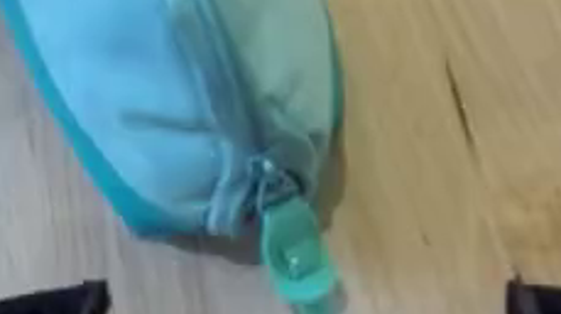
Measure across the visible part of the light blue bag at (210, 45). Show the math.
True size: about 8.6 cm
Edge pixels: (54, 110), (321, 0)
Apparent size = sqrt((321 - 54)^2 + (110 - 0)^2) = 289 px
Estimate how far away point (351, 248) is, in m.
0.276
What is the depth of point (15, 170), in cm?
28.7
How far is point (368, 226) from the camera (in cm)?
27.8
